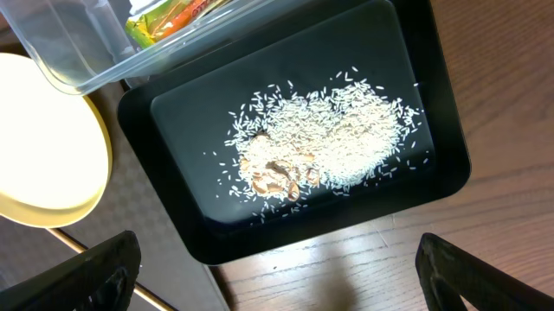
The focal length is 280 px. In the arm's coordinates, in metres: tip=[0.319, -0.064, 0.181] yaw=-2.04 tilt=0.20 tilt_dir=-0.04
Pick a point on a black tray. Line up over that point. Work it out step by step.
Black tray: pixel (374, 34)
Spot straight below the gripper: (291, 143)
Offset right in the picture ≈ 0.070 m
Offset up in the picture ≈ 0.099 m
Picture right, in the arm's axes = (cos(yaw), sin(yaw)) = (cos(-2.04), sin(-2.04)) = (-0.452, -0.892)
Picture up, in the arm's axes = (-sin(yaw), cos(yaw)) = (0.892, -0.452)
Move = offset right × picture right + offset up × picture up = 0.070 × (-0.452, -0.892) + 0.099 × (0.892, -0.452) = (0.057, -0.107) m
New position = tip + move = (0.319, -0.064) + (0.057, -0.107) = (0.376, -0.171) m
Length of the move = √(0.057² + (-0.107)²) = 0.121 m
Already lined up (within 0.02 m)? 0.121 ≥ 0.02, so no
